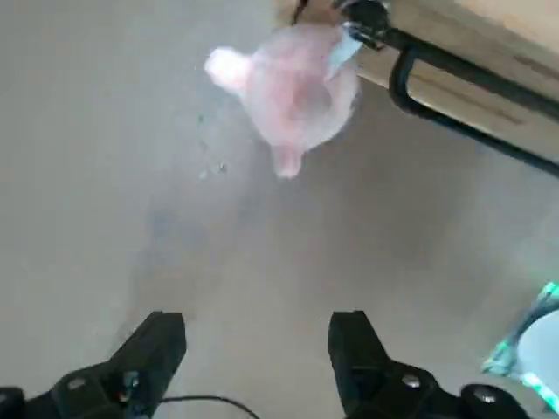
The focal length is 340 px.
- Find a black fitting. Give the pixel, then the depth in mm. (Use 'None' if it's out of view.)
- (454, 73), 197 mm
